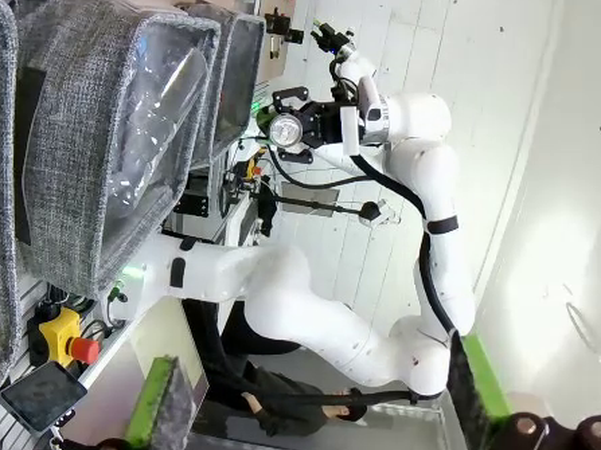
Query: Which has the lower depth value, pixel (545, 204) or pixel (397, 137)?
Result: Pixel (397, 137).
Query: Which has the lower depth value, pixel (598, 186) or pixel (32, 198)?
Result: Pixel (32, 198).
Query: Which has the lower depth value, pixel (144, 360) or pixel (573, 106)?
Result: Pixel (144, 360).
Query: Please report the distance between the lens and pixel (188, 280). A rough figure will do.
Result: 871 mm.
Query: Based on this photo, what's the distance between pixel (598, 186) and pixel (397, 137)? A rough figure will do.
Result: 2240 mm.
